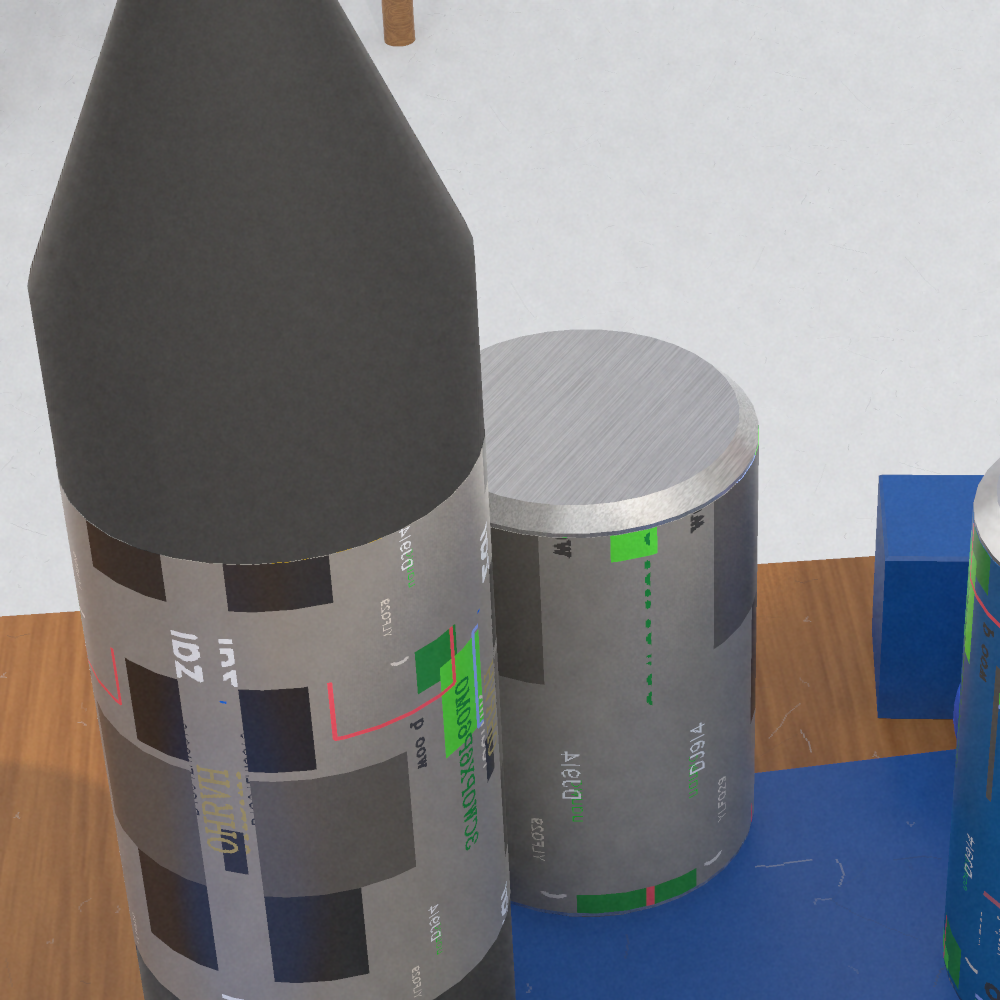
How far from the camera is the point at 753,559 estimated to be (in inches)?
22.30

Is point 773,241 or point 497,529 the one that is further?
point 773,241

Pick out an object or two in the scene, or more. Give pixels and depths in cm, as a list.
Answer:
- can (621, 615): 54.3 cm

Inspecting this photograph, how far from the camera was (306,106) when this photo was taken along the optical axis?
42.7 cm

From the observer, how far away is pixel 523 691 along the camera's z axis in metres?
0.56

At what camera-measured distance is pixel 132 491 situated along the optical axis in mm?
450

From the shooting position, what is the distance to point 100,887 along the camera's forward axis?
0.61m

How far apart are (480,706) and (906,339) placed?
1532 mm

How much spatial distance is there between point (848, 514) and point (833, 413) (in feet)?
0.40

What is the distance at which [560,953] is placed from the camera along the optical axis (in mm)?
586

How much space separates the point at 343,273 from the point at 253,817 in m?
0.11

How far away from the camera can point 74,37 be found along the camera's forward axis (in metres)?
2.48

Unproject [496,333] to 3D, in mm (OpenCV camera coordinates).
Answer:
(-3, -124, 2024)

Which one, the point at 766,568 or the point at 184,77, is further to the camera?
the point at 766,568

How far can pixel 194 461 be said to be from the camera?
1.447 feet

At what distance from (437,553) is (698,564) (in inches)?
3.61

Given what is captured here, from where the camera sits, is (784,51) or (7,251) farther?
(784,51)

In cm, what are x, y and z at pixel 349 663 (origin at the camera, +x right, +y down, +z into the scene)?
(-2.6, 2.8, 46.7)
